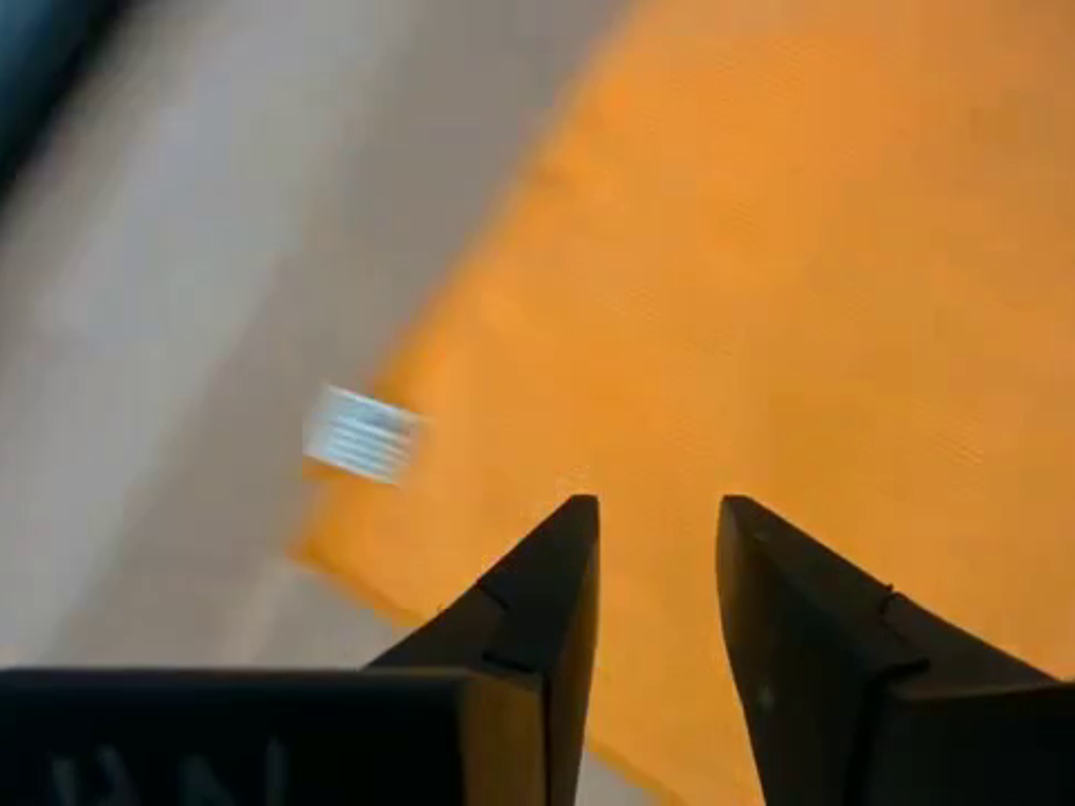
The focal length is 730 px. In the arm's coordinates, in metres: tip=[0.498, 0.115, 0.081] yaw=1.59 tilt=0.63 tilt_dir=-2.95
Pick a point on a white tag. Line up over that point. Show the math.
White tag: at (359, 433)
Spot straight below the gripper: (676, 568)
Error right in the picture ≈ -0.089 m
Error up in the picture ≈ 0.040 m
Picture right, in the arm's axes = (cos(yaw), sin(yaw)) = (cos(1.59), sin(1.59)) = (-0.019, 1.000)
Picture up, in the arm's axes = (-sin(yaw), cos(yaw)) = (-1.000, -0.019)
Move = error right × picture right + error up × picture up = -0.089 × (-0.019, 1.000) + 0.040 × (-1.000, -0.019) = (-0.038, -0.090) m
New position = tip + move = (0.498, 0.115) + (-0.038, -0.090) = (0.460, 0.025) m
Length of the move = √((-0.038)² + (-0.090)²) = 0.098 m
Lined up already (within 0.02 m)? 0.098 ≥ 0.02, so no
